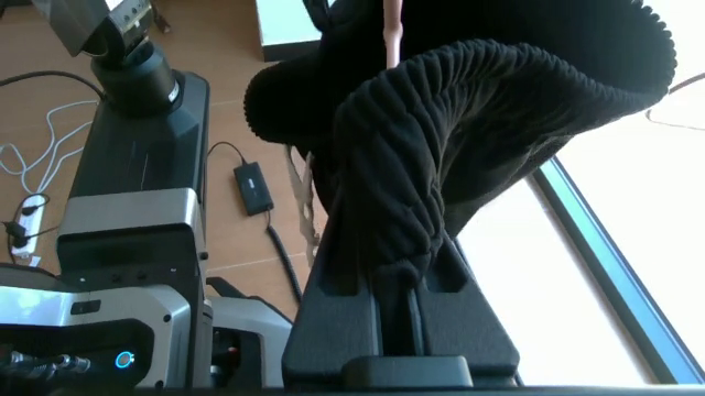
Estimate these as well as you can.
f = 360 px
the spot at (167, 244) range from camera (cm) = 40.2
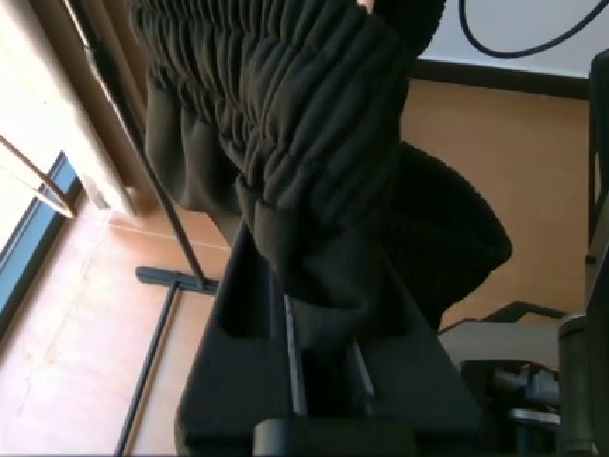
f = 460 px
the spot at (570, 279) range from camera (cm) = 128.5
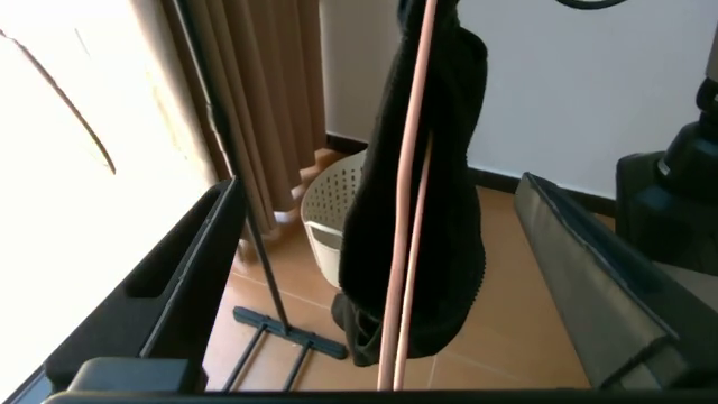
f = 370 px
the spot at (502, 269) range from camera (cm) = 134.2
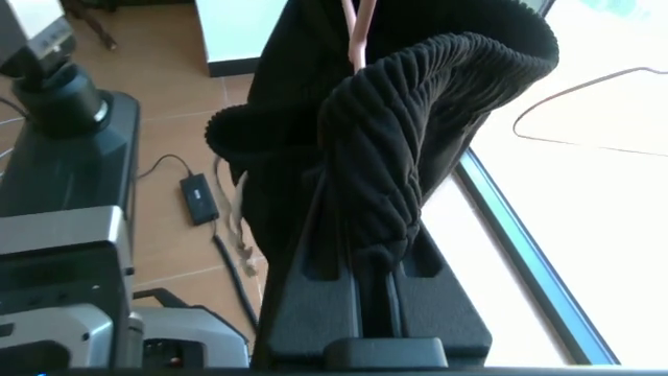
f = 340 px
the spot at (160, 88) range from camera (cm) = 170.8
